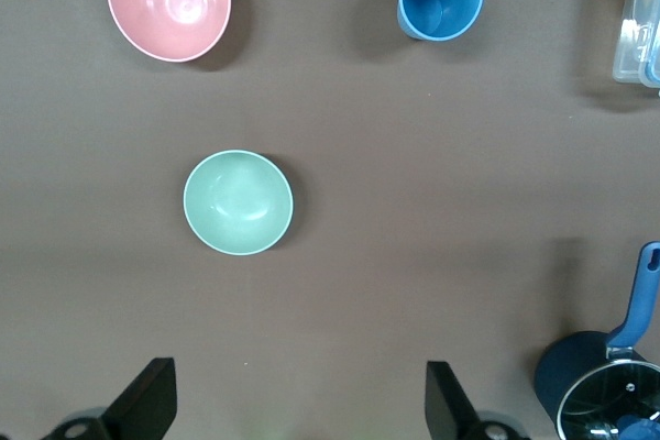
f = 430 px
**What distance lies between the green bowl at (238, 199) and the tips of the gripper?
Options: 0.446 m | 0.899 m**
0.446 m

